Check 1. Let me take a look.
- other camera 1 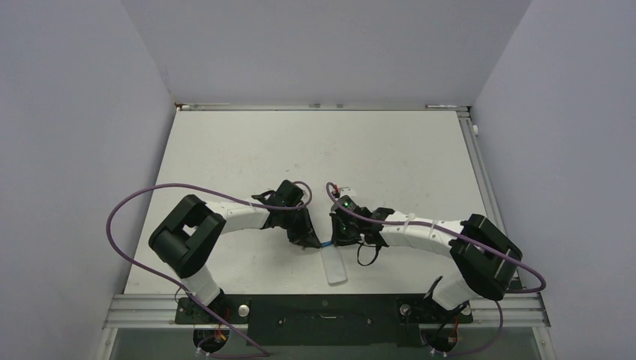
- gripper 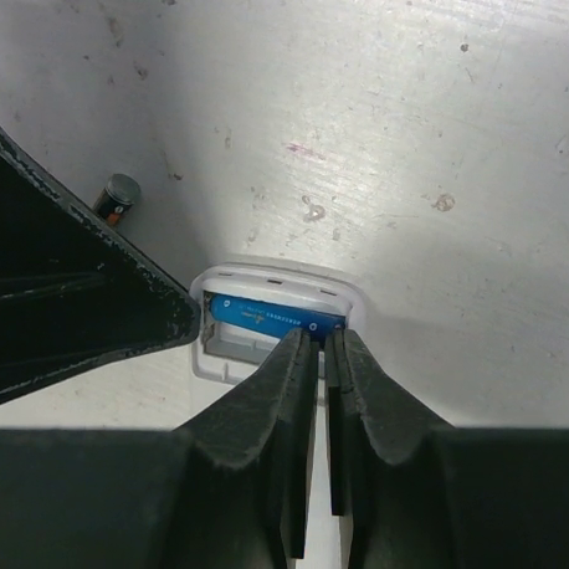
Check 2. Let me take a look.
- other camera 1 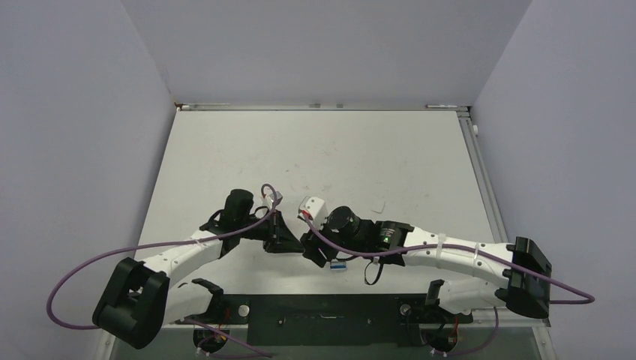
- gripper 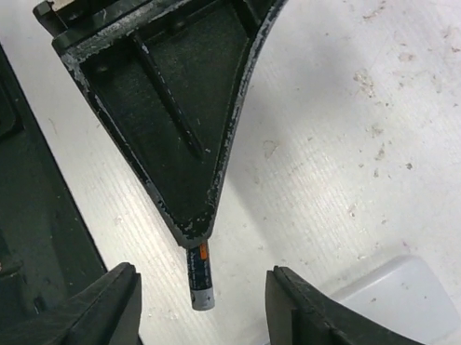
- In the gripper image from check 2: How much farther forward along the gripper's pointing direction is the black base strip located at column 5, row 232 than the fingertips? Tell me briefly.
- 11.2 centimeters or so.
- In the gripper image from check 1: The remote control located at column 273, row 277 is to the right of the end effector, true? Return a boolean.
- False
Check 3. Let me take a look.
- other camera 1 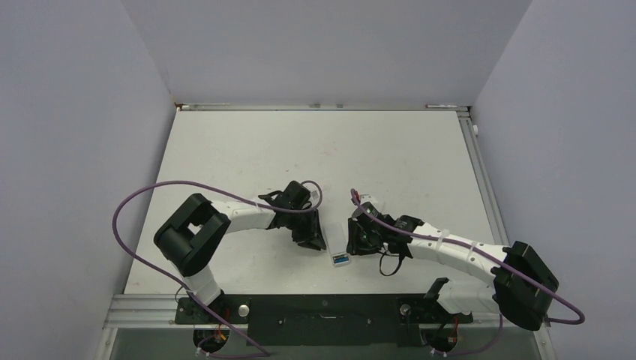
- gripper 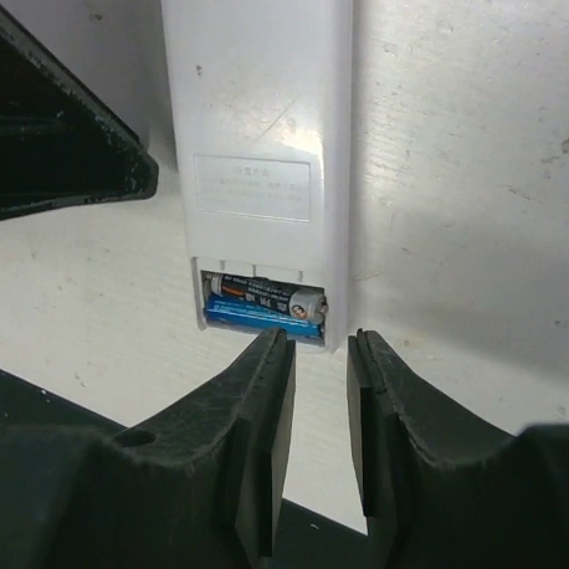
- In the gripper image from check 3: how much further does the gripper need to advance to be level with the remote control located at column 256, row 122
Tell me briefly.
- 4.9 centimeters ahead.
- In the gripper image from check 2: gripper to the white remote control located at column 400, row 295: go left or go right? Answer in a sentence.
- It's right for the white remote control located at column 400, row 295.
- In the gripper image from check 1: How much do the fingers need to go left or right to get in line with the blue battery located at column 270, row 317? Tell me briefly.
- Approximately 1.5 centimeters left.
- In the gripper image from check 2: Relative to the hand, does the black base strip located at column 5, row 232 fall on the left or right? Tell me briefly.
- Pretty sure it's left.
